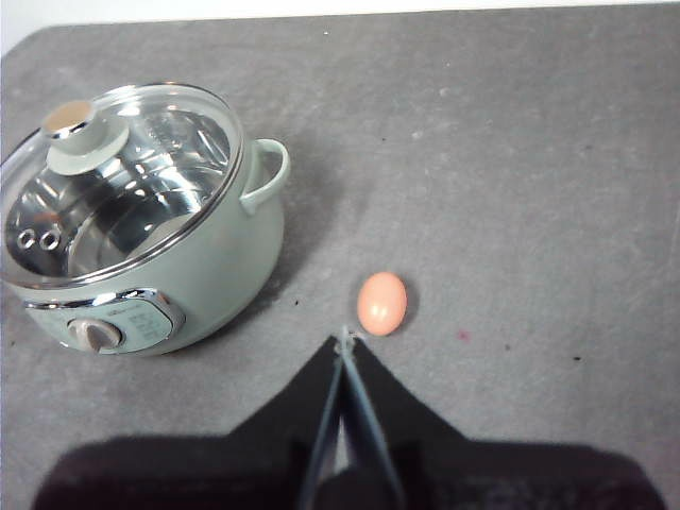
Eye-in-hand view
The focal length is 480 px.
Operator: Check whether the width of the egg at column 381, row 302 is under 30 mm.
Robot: no
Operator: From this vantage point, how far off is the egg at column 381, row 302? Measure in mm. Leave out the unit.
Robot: 406
